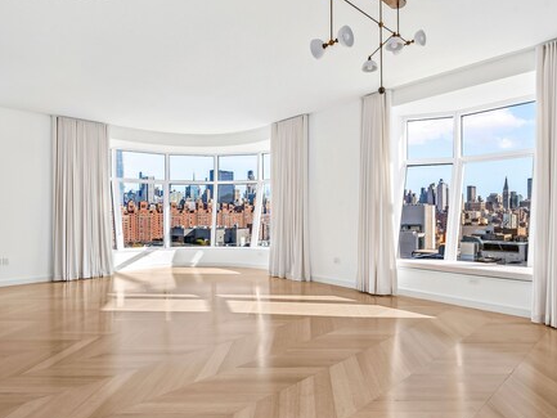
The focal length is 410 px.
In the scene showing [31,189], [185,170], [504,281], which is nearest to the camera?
[504,281]

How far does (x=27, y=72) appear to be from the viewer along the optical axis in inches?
188

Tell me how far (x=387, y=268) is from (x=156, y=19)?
385cm

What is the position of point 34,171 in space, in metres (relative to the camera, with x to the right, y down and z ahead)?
(-3.81, -0.58, 6.62)

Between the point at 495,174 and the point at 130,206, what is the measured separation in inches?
261

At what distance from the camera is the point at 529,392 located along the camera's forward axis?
2352 mm

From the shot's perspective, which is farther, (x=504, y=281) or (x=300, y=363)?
(x=504, y=281)

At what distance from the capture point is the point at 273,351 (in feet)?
10.4

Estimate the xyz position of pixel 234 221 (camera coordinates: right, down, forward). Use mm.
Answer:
(-915, 279, 8752)

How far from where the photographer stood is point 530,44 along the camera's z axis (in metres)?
3.91

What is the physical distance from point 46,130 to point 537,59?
6833mm

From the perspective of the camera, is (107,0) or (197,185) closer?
(107,0)

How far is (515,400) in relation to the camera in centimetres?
225

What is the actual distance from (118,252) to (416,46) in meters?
6.40

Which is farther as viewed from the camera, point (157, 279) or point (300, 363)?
point (157, 279)

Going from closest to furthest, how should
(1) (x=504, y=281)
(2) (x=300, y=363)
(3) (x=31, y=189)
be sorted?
(2) (x=300, y=363), (1) (x=504, y=281), (3) (x=31, y=189)

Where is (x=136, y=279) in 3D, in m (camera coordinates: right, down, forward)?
(-2.30, 1.16, 6.81)

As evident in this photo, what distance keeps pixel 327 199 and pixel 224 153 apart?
322cm

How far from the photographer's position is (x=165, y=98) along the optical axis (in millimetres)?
5779

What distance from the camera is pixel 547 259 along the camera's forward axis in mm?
3806

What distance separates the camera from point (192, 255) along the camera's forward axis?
870 cm

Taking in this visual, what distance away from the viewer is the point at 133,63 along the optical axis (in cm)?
447

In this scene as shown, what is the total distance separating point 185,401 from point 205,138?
665 centimetres
